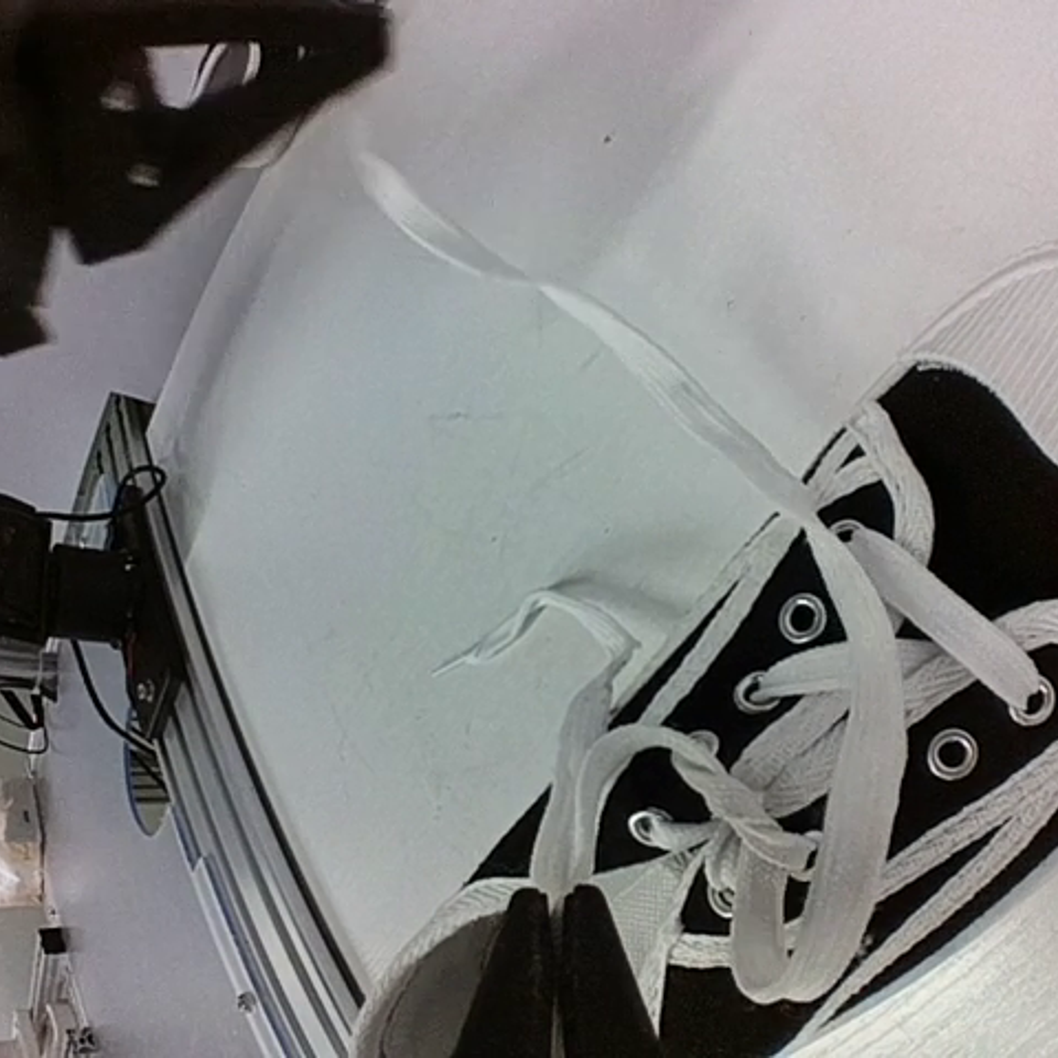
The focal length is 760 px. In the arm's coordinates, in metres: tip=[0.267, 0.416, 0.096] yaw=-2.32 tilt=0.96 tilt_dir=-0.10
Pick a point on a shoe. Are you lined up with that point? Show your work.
Shoe: pixel (1001, 596)
Spot straight below the gripper: (693, 873)
Gap right in the image ≈ 0.049 m
Gap up in the image ≈ 0.043 m
Image right, in the arm's axes = (cos(yaw), sin(yaw)) = (cos(-2.32), sin(-2.32)) = (-0.681, -0.732)
Image up, in the arm's axes = (-sin(yaw), cos(yaw)) = (0.732, -0.681)
Move = gap right × image right + gap up × image up = 0.049 × (-0.681, -0.732) + 0.043 × (0.732, -0.681) = (-0.002, -0.065) m
New position = tip + move = (0.267, 0.416) + (-0.002, -0.065) = (0.265, 0.351) m
Distance to move = √((-0.002)² + (-0.065)²) = 0.065 m
Lined up (within 0.02 m)? 0.065 ≥ 0.02, so no
